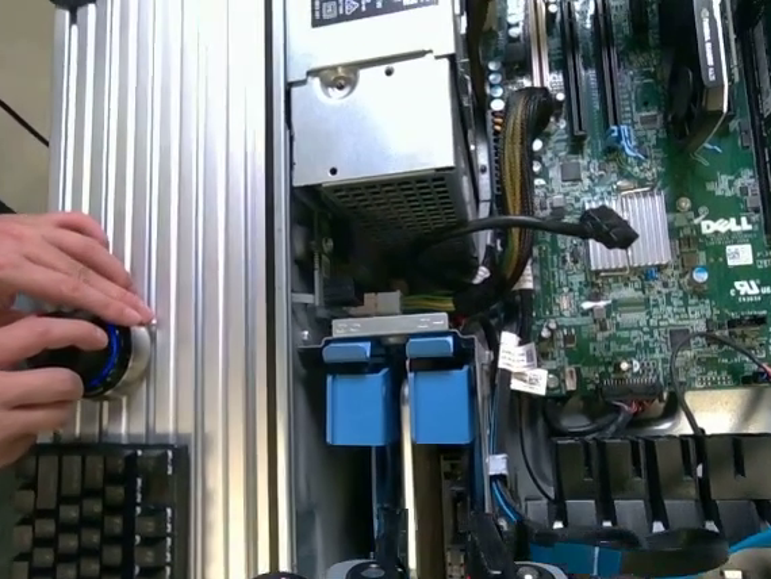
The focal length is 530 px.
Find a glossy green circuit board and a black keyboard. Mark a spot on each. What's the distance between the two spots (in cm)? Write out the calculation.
Glossy green circuit board: pixel (763, 276), depth ≈ 29.8 cm
Black keyboard: pixel (99, 575), depth ≈ 35.0 cm
Difference across the image ≈ 44.8 cm
Depth difference = 35.0 − 29.8 = 5.2 cm
Distance = √(difference across the image² + depth difference²) = √(44.8² + 5.2²) = 45.1 cm
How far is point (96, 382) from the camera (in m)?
0.369
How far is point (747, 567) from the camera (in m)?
0.215
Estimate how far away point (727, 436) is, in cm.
23.4
